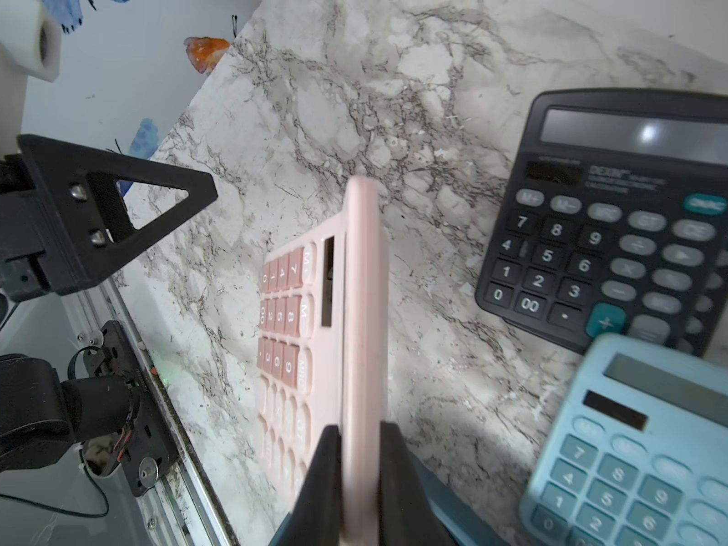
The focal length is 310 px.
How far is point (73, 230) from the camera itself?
13.4 cm

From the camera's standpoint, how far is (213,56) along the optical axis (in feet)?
1.543

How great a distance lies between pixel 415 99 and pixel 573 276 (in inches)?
8.31

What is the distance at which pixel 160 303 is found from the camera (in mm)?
387

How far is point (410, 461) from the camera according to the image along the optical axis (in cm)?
7.9

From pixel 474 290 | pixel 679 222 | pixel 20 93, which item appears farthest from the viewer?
pixel 474 290

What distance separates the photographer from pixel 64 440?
277mm

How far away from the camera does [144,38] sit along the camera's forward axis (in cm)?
40.1

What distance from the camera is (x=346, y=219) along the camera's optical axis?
86 mm

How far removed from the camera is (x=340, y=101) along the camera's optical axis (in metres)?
0.339

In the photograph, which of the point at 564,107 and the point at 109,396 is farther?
the point at 109,396

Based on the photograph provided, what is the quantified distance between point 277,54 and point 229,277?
270 millimetres

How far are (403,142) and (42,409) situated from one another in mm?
406

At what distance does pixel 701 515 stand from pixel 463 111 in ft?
1.014

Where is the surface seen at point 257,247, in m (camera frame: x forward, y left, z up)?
(0.348, 0.123, 0.027)

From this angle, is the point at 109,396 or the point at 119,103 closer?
the point at 109,396

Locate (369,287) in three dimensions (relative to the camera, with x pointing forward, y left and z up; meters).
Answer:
(0.083, -0.001, -0.004)
